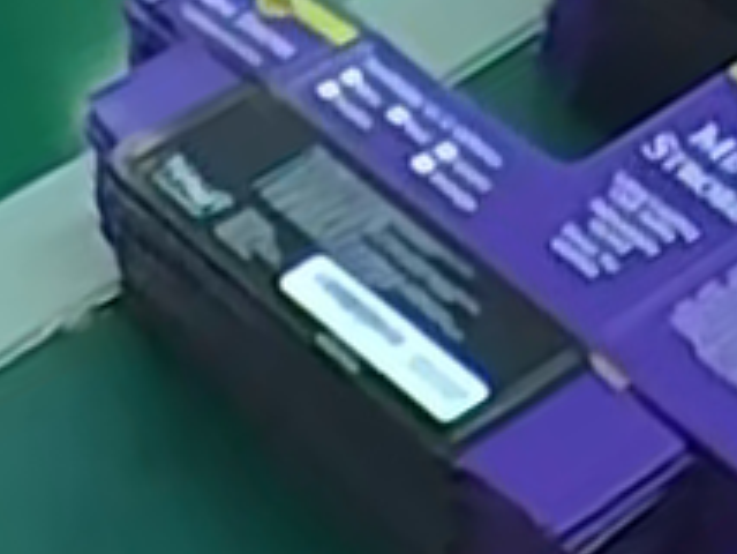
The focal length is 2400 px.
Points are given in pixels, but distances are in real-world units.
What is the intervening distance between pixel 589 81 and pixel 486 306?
0.140 m

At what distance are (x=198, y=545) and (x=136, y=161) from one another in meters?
0.084

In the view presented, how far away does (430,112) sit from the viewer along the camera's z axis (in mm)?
539

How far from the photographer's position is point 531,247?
0.512m

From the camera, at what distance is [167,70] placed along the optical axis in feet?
1.798

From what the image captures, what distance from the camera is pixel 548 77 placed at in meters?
0.633

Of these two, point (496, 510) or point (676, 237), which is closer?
point (496, 510)

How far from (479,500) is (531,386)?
2.7cm

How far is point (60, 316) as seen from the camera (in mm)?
549

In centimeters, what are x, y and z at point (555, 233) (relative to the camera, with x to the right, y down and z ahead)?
(4.0, -0.9, 51.7)

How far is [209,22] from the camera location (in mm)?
562

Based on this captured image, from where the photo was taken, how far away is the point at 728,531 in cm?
48.4

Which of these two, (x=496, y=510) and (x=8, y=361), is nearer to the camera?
(x=496, y=510)

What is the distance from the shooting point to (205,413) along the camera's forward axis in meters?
0.534

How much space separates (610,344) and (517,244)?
0.033 meters

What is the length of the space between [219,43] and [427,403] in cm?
11.9

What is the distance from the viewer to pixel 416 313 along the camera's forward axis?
498 millimetres

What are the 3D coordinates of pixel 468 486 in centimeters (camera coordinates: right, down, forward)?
(2.0, 4.1, 47.1)

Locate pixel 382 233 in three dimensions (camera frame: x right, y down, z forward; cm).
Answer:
(0.3, -0.9, 51.3)

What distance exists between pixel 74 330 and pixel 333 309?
79mm
